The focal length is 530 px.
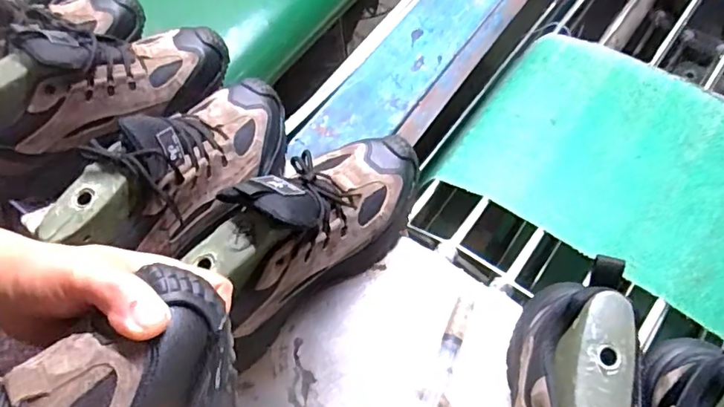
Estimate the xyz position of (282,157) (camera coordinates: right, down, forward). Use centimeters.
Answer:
(-9.4, -5.4, 63.0)

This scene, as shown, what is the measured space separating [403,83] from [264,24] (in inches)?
9.09

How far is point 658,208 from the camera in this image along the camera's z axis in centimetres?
60.4

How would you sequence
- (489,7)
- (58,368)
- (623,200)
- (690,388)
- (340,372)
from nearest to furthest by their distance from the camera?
(58,368)
(690,388)
(340,372)
(623,200)
(489,7)

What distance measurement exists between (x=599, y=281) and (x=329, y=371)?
0.262m

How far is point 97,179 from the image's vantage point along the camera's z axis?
1.465ft

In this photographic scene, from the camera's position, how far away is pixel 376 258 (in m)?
0.563

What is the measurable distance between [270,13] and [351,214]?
42.0 centimetres

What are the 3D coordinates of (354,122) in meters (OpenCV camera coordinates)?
(-0.009, -0.100, 0.662)

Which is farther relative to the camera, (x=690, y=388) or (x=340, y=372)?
(x=340, y=372)

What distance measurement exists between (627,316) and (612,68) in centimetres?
42.3

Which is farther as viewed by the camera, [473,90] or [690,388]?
[473,90]

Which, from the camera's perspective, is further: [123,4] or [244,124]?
[123,4]

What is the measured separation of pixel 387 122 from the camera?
0.667 m

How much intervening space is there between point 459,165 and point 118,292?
1.581ft

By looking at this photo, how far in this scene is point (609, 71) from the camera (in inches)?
27.09

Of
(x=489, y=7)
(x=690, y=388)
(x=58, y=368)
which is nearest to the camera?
(x=58, y=368)

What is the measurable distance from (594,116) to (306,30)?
44.3cm

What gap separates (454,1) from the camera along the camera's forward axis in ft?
2.491

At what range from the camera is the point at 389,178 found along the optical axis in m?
0.523

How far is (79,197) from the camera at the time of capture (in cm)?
44.1

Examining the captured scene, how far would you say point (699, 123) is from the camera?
0.651 metres

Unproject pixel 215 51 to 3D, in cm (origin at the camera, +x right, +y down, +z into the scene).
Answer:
(-17.4, -18.1, 63.4)
